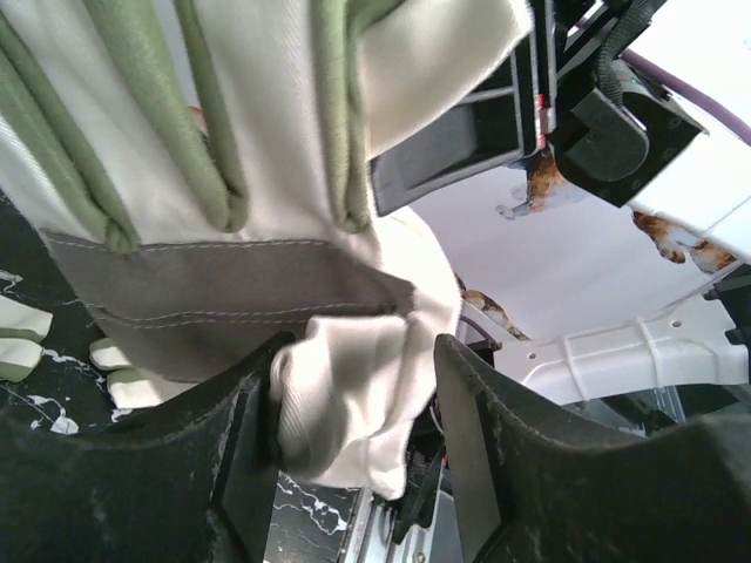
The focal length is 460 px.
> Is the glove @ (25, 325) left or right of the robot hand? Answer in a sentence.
Relative to the end effector, the glove @ (25, 325) falls on the left.
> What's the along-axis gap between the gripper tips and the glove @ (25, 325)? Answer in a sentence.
The remaining forward travel before the fingers are even with the glove @ (25, 325) is 5.0 in.
